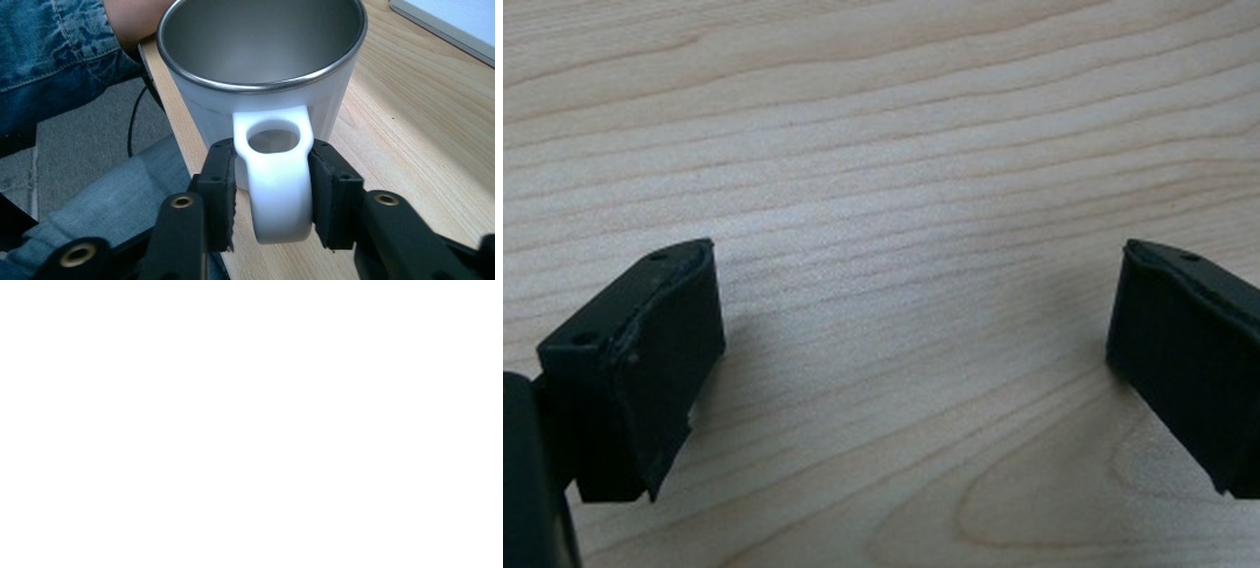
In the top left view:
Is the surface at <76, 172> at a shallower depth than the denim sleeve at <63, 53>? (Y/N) N
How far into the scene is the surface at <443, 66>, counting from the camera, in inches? 8.5 inches
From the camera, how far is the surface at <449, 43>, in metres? 0.229 metres
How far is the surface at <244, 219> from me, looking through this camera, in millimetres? 160 millimetres
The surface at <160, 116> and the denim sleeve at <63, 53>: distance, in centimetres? 84.7 centimetres
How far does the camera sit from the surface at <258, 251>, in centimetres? 14.8 centimetres
